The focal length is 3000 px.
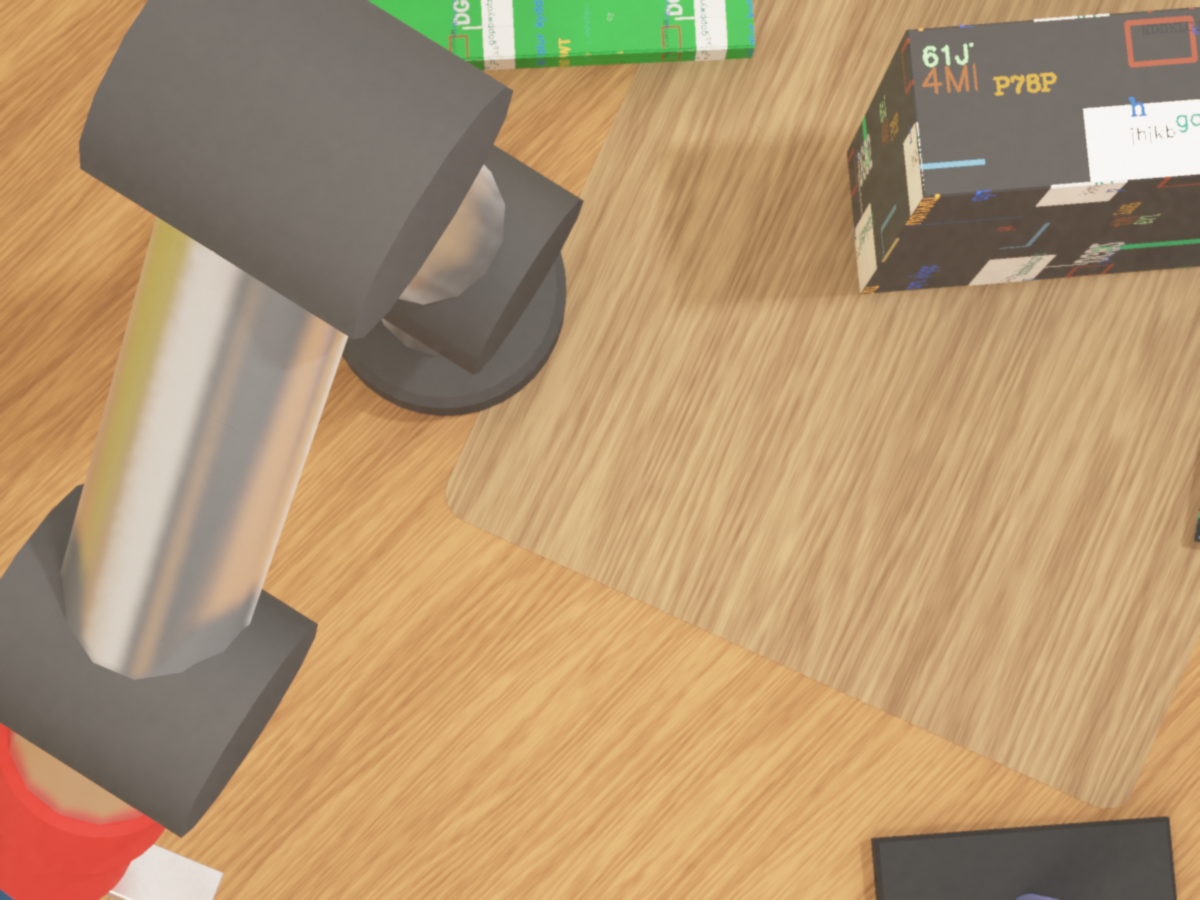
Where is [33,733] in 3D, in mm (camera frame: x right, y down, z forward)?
(-170, 85, 901)

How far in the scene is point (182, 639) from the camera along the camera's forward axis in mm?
872

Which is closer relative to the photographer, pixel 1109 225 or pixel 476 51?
pixel 1109 225

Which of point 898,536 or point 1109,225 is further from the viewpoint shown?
point 898,536

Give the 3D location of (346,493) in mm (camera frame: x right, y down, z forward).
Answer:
(-107, 18, 1262)

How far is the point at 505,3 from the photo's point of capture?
126.6 centimetres

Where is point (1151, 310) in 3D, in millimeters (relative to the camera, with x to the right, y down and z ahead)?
(235, -59, 1277)

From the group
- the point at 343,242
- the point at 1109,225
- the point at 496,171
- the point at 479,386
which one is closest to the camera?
the point at 343,242

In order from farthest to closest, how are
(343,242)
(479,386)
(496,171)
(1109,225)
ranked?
(479,386) → (1109,225) → (496,171) → (343,242)

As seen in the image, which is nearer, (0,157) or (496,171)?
(496,171)

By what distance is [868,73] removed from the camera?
1.29m

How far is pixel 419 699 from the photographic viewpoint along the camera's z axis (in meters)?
1.25

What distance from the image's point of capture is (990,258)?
121.1 cm

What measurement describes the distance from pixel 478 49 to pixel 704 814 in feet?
1.10

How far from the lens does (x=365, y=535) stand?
4.134 ft

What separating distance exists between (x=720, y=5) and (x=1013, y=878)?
385 mm

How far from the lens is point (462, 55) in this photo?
1.26m

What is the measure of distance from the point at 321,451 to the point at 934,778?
0.957ft

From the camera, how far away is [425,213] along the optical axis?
75.8 cm

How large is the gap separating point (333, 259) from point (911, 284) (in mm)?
553

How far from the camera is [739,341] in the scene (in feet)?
4.17

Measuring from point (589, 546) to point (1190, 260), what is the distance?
280 mm

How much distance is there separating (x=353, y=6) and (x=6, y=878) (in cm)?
40.9
